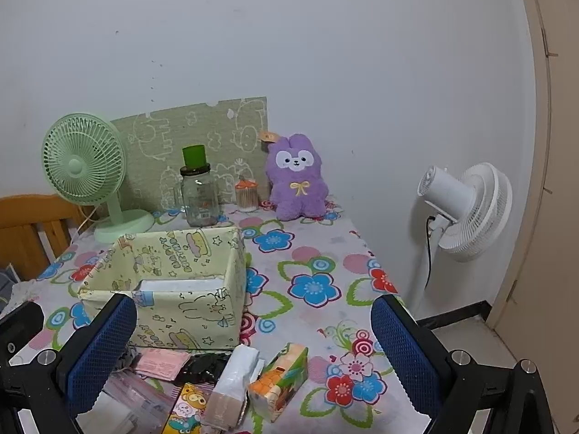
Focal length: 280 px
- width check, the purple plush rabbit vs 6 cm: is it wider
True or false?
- True.
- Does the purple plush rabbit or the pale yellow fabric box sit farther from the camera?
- The purple plush rabbit, by depth.
